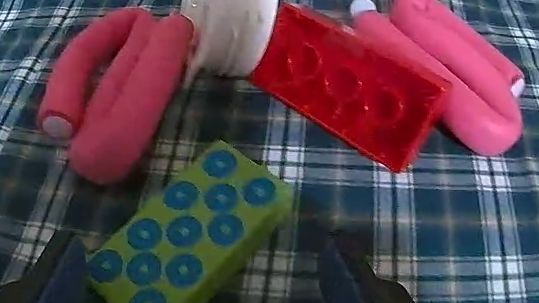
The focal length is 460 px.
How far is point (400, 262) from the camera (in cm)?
12.7
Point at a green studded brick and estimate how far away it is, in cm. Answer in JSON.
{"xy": [183, 245], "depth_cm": 12.4}
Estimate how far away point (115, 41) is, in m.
0.19
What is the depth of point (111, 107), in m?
0.15
